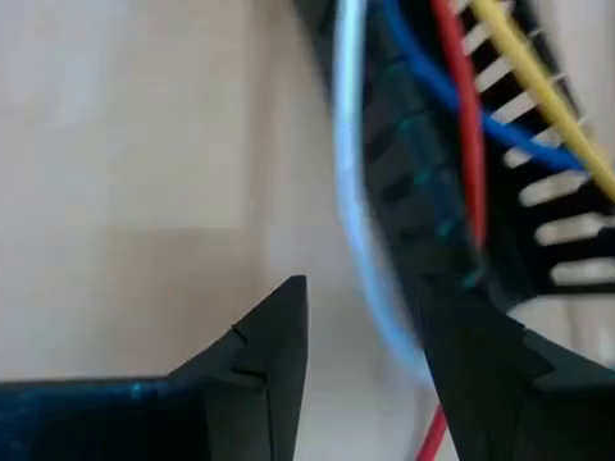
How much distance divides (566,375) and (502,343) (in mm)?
11

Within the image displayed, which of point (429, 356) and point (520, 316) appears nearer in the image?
point (429, 356)

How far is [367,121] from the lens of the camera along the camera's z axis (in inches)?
4.67

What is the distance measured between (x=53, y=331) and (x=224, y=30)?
108 millimetres

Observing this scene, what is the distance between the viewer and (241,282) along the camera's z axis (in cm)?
12.8

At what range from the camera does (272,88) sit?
14.2 cm

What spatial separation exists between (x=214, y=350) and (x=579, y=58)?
7.59 inches

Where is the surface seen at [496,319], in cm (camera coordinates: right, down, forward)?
(3.6, 1.7, 7.8)

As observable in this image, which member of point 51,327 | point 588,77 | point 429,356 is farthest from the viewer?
point 588,77

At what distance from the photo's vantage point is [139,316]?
4.75 inches

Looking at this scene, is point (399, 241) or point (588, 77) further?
point (588, 77)

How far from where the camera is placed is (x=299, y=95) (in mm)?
144

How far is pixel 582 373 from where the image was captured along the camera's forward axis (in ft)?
0.193

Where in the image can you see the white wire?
[351, 154]

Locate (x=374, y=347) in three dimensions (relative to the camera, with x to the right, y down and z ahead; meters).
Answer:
(0.022, 0.037, 0.131)

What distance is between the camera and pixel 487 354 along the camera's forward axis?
0.069 meters

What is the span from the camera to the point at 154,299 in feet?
0.402

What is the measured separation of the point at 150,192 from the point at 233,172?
26 millimetres
